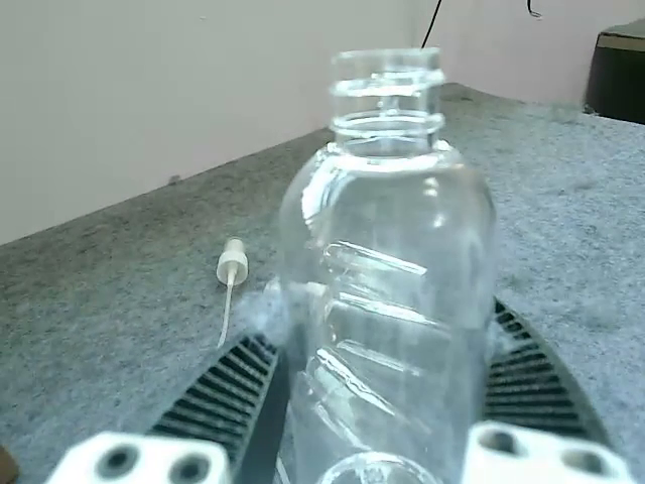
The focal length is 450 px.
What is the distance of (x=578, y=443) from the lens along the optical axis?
7.5 centimetres

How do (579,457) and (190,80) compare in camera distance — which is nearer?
(579,457)

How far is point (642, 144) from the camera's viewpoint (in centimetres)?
50.0

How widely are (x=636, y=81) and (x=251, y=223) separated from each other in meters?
1.049

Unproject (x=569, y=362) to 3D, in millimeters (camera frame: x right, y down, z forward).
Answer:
(143, 69, 263)

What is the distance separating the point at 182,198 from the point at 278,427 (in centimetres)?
39.0

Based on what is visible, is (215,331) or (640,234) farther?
(640,234)

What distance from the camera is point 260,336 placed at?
0.114m

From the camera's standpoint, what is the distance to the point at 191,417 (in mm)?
88

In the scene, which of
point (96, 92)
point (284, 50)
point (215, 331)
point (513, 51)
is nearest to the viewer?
point (215, 331)

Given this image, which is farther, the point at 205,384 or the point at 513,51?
the point at 513,51

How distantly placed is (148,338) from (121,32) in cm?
27.9

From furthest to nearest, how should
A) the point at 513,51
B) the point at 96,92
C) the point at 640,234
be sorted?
the point at 513,51, the point at 96,92, the point at 640,234

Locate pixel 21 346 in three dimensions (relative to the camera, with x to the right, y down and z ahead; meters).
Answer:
(-0.200, 0.069, 0.304)

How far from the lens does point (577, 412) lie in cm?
8.2

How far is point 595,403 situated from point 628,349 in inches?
2.01

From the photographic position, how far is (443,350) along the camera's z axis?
0.103 metres

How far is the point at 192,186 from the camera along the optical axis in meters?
0.486

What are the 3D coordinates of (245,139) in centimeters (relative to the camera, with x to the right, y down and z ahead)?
(-9.0, -12.1, 53.3)

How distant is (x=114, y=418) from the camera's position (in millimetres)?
252

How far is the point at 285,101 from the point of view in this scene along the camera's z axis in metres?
0.548

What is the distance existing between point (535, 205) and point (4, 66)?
0.461 m

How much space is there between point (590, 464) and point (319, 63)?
0.552 meters
